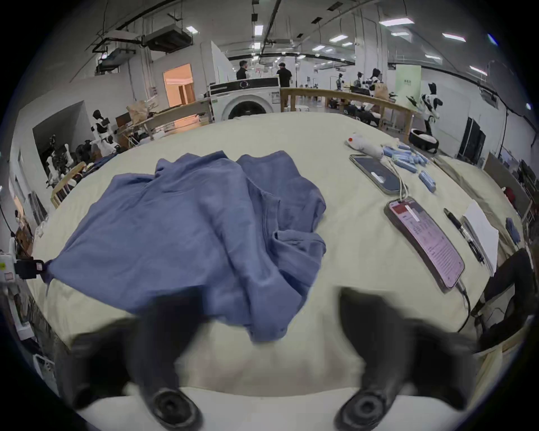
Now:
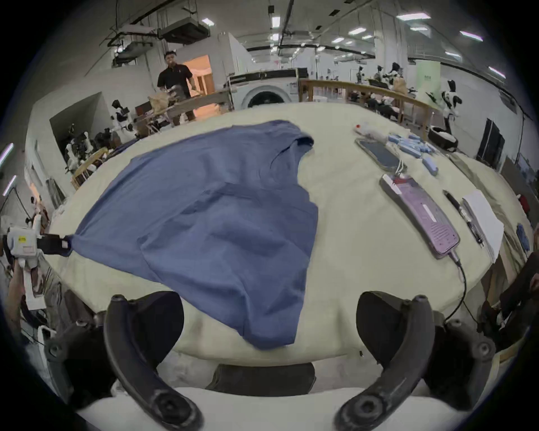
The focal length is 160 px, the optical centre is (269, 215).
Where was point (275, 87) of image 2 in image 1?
[257, 97]
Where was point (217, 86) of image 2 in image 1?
[198, 95]
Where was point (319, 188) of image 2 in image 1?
[323, 226]
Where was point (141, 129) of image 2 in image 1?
[121, 141]
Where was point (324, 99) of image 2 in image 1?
[304, 108]
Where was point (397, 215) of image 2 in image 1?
[407, 249]
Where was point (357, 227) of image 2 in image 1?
[370, 273]
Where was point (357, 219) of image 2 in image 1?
[369, 263]
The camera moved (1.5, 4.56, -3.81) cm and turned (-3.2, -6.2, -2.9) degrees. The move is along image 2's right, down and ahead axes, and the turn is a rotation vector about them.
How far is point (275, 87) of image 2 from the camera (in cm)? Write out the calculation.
In image 1: (257, 97)
Lens distortion: too large to triangulate
Depth by eye: about 108.1 cm
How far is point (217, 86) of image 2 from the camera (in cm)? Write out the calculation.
In image 1: (198, 95)
Lens distortion: too large to triangulate
Depth by eye: about 440.8 cm
